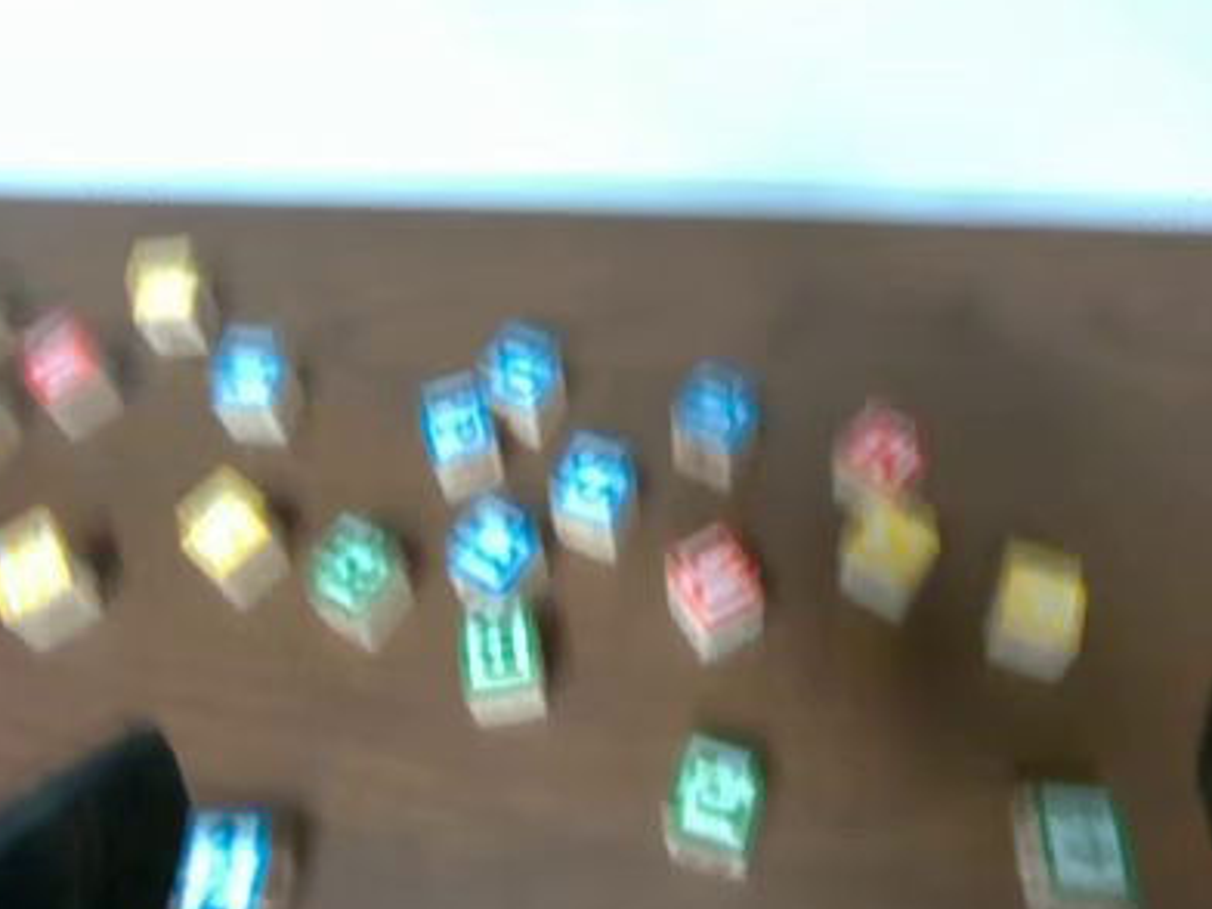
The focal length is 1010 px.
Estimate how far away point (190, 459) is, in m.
0.494
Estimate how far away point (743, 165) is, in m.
0.564
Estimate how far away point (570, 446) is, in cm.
49.2
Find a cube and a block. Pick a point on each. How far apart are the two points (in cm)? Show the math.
Cube: pixel (712, 814), depth ≈ 36.0 cm
Block: pixel (1071, 830), depth ≈ 35.3 cm
Gap across the image ≈ 12.7 cm
Depth gap = 36.0 - 35.3 = 0.7 cm
Distance = √(gap across the image² + depth gap²) = √(12.7² + 0.7²) = 12.7 cm
